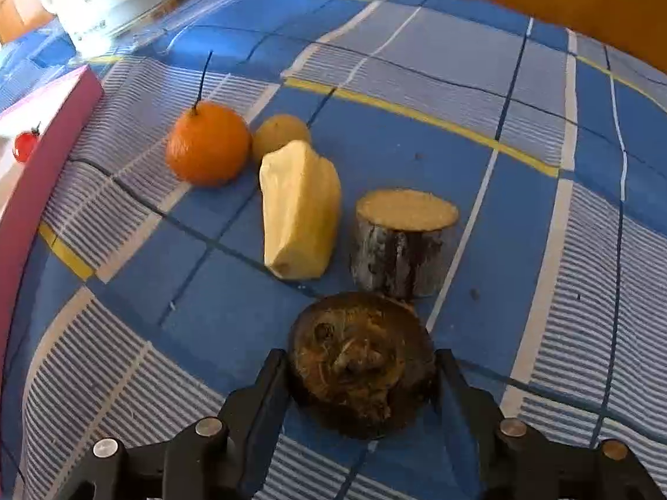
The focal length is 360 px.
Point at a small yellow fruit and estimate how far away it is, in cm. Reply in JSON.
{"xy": [284, 127], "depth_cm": 15.3}
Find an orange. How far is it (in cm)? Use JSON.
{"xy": [209, 140], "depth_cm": 13.9}
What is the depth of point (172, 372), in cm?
11.9
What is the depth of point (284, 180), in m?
0.123
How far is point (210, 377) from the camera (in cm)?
11.9
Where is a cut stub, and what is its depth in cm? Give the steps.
Pixel: (401, 227)
Opposite edges: (354, 233), (447, 253)
Span in pixels = √((447 - 354)² + (253 - 233)²) = 95 px
Real span ≈ 3.1 cm
Depth = focal length · real span / span in pixels = 360 · 3.1 / 95 = 11.7 cm
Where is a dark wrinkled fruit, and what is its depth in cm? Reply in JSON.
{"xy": [362, 367], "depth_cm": 9.8}
